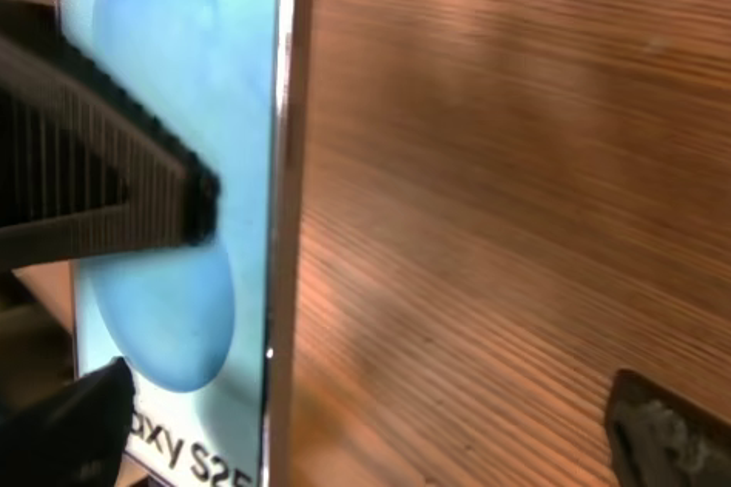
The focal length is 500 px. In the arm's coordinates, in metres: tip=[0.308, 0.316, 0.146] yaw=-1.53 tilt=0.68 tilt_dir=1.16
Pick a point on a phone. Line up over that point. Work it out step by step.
Phone: at (185, 2)
Where the gripper would land: (579, 245)
Error right in the image ≈ -0.027 m
Error up in the image ≈ 0.071 m
Image right, in the arm's axes = (cos(yaw), sin(yaw)) = (cos(-1.53), sin(-1.53)) = (0.041, -0.999)
Image up, in the arm's axes = (-sin(yaw), cos(yaw)) = (0.999, 0.041)
Move = error right × image right + error up × image up = -0.027 × (0.041, -0.999) + 0.071 × (0.999, 0.041) = (0.070, 0.030) m
Target = tip + move = (0.308, 0.316) + (0.070, 0.030) = (0.378, 0.346) m
Length of the move = √(0.070² + 0.030²) = 0.076 m
Already lined up (within 0.02 m)? 0.076 ≥ 0.02, so no
